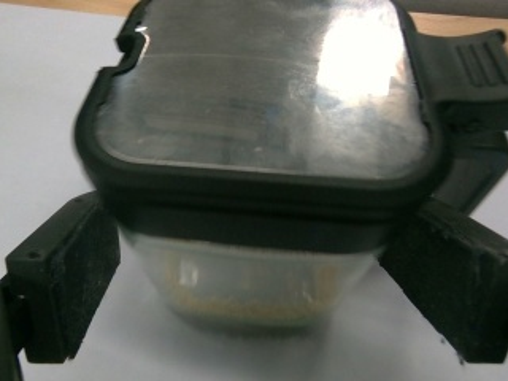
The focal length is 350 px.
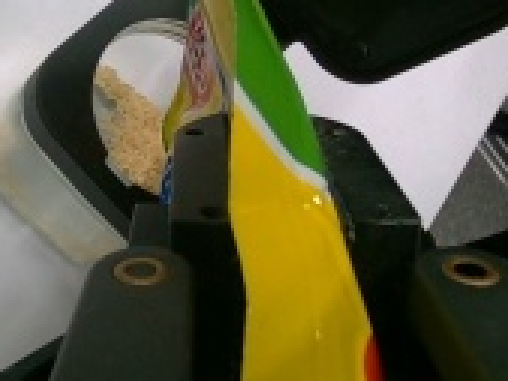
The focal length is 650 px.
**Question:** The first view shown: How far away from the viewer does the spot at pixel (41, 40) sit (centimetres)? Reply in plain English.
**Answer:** Somewhere near 23.6 cm.

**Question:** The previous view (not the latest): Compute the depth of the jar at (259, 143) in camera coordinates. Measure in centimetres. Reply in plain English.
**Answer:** Somewhere near 6.5 cm.

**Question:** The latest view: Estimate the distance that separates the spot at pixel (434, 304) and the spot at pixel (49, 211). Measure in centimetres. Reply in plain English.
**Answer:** The distance is about 19.0 cm.

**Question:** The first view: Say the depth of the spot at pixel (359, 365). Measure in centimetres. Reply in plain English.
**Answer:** 12.1 cm from the camera.

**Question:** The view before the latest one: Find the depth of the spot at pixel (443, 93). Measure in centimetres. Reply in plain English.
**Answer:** Roughly 7.8 cm from the viewpoint.

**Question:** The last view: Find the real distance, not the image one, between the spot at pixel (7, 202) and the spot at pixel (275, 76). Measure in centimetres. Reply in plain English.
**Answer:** The distance is about 17.8 cm.

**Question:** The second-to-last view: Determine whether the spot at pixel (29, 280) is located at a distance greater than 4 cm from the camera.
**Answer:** yep

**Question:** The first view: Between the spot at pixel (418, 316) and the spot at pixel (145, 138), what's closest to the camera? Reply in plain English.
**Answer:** The spot at pixel (145, 138), by the look of it.

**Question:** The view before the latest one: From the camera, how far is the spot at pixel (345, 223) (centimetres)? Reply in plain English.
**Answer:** Somewhere near 6.5 cm.

